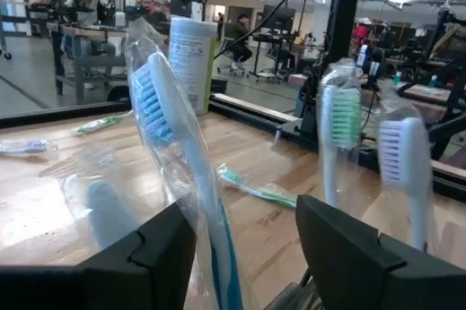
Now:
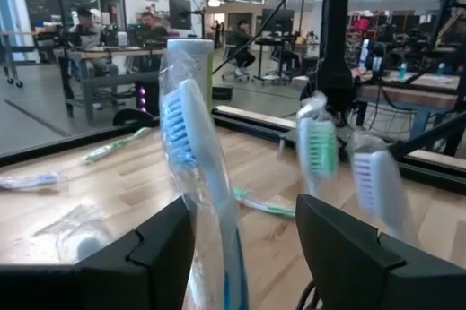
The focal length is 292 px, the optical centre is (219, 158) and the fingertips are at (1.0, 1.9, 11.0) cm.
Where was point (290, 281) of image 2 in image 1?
[283, 265]
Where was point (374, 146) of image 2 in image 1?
[408, 111]
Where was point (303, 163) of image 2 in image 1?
[323, 133]
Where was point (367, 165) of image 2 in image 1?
[397, 132]
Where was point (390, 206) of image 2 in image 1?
[416, 177]
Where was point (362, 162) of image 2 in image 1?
[392, 129]
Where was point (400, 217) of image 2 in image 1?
[425, 190]
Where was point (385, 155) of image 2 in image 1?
[419, 123]
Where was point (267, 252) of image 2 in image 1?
[259, 236]
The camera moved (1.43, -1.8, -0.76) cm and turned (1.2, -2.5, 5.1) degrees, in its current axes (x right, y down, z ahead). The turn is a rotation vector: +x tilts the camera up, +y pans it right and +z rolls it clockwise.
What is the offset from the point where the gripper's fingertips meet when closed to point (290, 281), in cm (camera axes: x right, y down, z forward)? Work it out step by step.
Same point in image 1: (283, 265)
Lens distortion: small
Corrected for the turn = (283, 265) rotated by (-1.2, 2.5, -5.1) degrees = (307, 266)
Parallax in x = 307 - 290 = 17 px
Pixels from centre = 307 - 219 = 88 px
Depth = (focal length * move right - pixels from centre * move ahead) / parallax = (292 * 1.43 - 88 * (-0.76)) / 17 = (417.56 - (-66.88)) / 17 = 484.44 / 17 = 28.5 cm
Right of the camera ~ 7.0 cm
Down from the camera ~ 12.2 cm
From the fingertips = (right, down, depth) - fingertips = (7.0, 12.2, 28.5) - (1.0, 1.9, 11.0) = (6.0, 10.3, 17.5) cm
Would the fingertips close on that exact spot? no
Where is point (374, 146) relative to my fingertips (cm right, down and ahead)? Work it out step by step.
Same point in image 1: (408, 111)
Lens distortion: small
Corrected for the turn = (408, 111) rotated by (-1.2, 2.5, -5.1) degrees = (421, 98)
Parallax in y = 98 - 146 = -48 px
Pixels from centre = 98 - 158 = -60 px
Depth = (focal length * move down - pixels from centre * move ahead) / parallax = (292 * (-1.8) - (-60) * (-0.76)) / (-48) = (-525.6 - 45.6) / (-48) = -571.2 / (-48) = 11.9 cm
Right of the camera = (x - centre x) * depth / focal length = (374 - 219) * 11.9 / 292 = 6.3 cm
Down from the camera = (y - centre y) * depth / focal length = (146 - 158) * 11.9 / 292 = -0.5 cm
From the fingertips = (right, down, depth) - fingertips = (6.3, -0.5, 11.9) - (1.0, 1.9, 11.0) = (5.3, -2.4, 0.9) cm
Would the fingertips close on that exact spot? no
